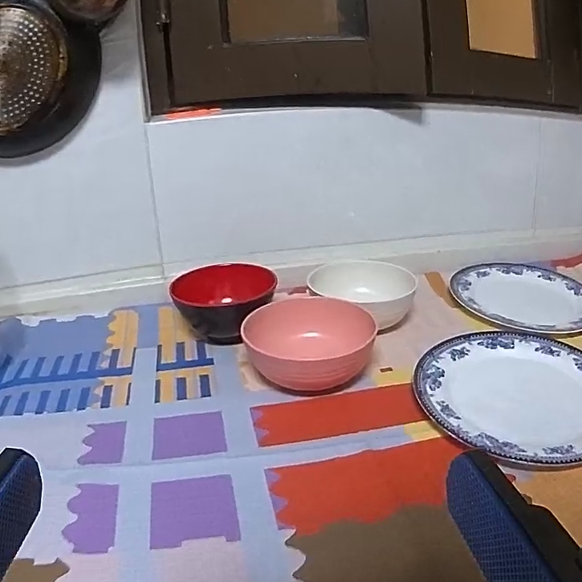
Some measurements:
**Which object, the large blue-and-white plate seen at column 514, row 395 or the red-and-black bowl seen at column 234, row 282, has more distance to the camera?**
The red-and-black bowl

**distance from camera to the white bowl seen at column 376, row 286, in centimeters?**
About 59.5 centimeters

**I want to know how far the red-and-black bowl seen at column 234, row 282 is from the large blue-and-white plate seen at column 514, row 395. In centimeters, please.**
About 34.1 centimeters

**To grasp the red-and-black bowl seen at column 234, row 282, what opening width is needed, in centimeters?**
About 9.4 centimeters

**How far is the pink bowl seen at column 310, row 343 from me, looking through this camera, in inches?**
About 19.6 inches

